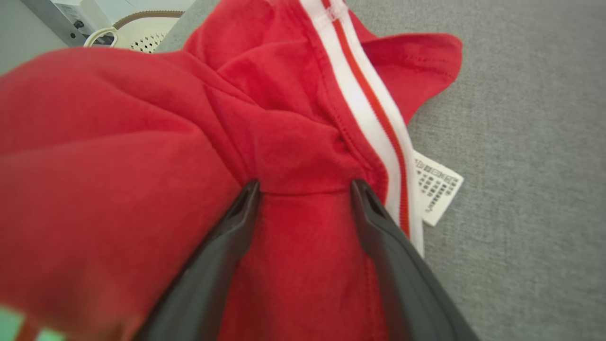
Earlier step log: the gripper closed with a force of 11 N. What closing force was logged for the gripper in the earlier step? 11 N
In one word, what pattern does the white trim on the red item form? Stripes
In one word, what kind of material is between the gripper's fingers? Fabric
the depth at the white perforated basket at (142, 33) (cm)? 48.0 centimeters
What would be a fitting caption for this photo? A gripper reaches onto a red garment with white stripes lying on a grey surface.
